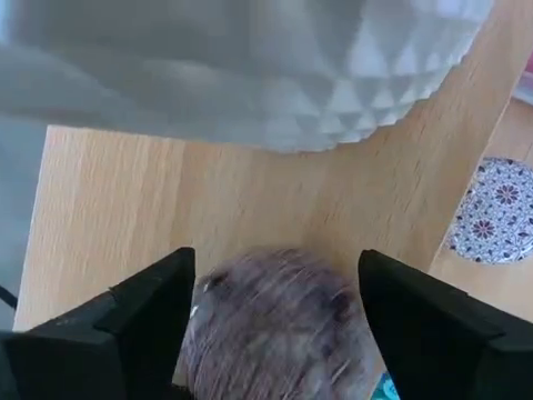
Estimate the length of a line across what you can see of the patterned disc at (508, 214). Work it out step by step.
Real size ≈ 6.4 cm
Opposite edges: (485, 264), (531, 168)
Size in the image = √((531 - 485)² + (264 - 168)²) = 106 px
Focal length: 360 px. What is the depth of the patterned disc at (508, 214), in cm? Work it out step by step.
Distance from the camera = focal length × real size / size in the image = 360 × 6.4 / 106 = 21.7 cm
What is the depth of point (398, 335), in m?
0.082
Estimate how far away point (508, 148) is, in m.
0.233
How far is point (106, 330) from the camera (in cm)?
6.0
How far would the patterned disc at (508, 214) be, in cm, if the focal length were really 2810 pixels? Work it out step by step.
Distance from the camera = focal length × real size / size in the image = 2810 × 6.4 / 106 = 169.7 cm
